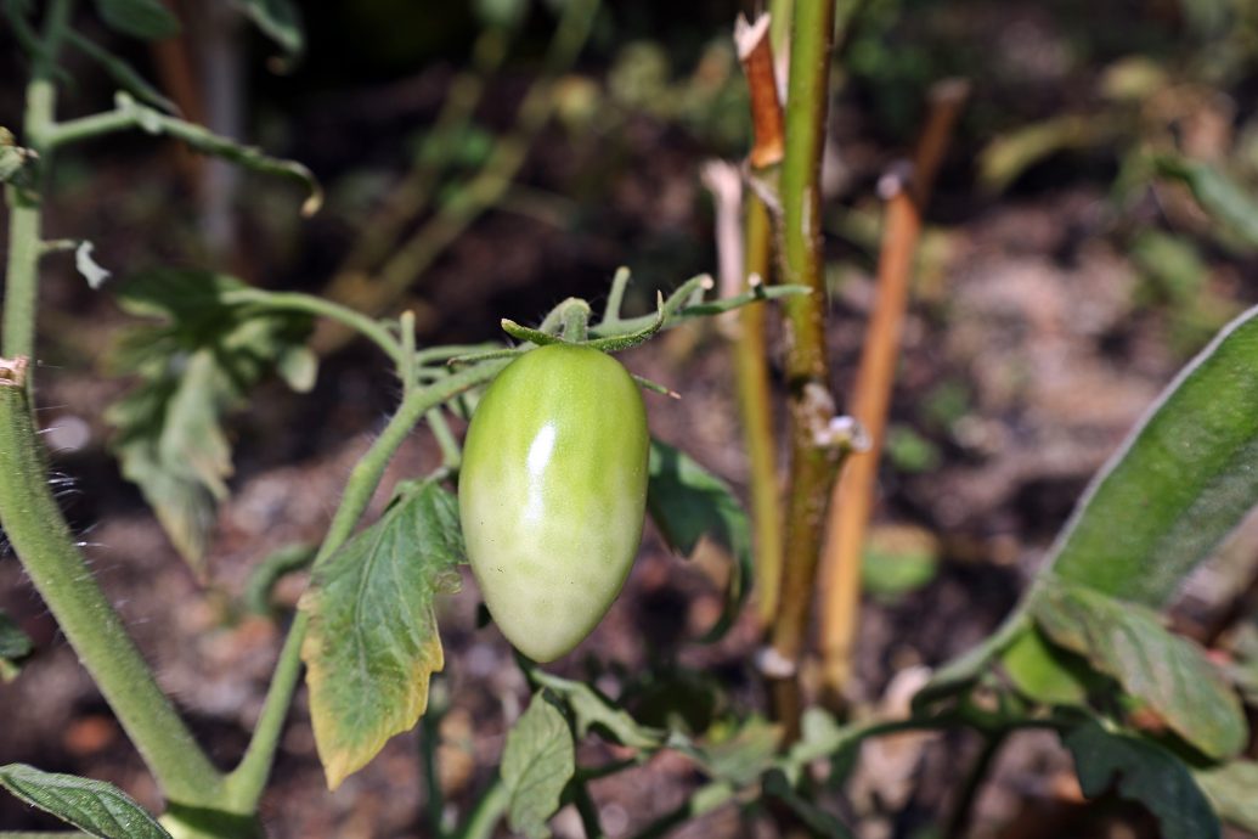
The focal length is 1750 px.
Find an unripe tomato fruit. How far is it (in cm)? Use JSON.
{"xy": [554, 495], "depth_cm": 27.2}
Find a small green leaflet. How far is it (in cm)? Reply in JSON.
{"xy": [379, 626], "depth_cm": 28.9}
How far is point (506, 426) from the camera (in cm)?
27.3
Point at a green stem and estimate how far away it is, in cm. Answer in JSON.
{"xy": [333, 539], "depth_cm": 29.8}
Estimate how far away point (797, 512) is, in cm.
34.8
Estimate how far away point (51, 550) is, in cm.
28.5
